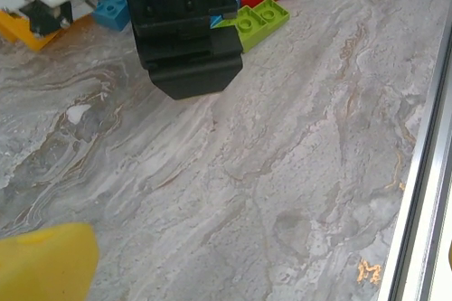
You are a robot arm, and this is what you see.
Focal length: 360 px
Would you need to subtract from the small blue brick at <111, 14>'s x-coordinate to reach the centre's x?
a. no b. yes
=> a
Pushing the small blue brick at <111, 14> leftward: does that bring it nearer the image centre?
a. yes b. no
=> b
